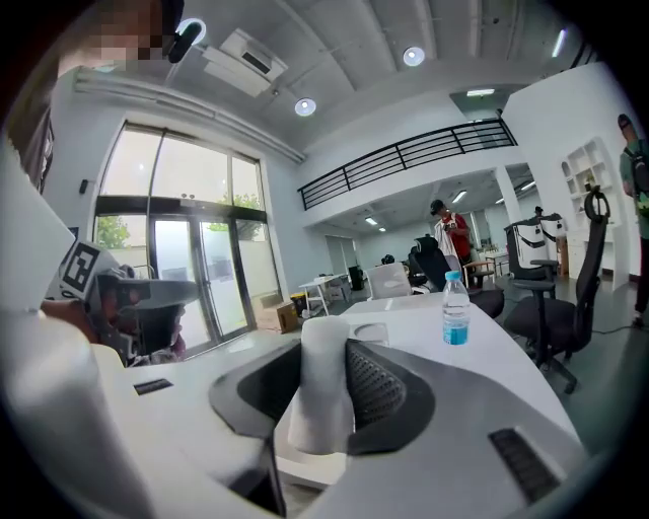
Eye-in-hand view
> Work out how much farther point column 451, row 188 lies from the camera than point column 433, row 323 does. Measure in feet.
9.8
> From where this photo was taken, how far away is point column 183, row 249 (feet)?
7.6
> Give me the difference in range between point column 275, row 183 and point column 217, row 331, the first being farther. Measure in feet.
5.3
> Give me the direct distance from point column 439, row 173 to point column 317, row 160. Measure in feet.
12.4
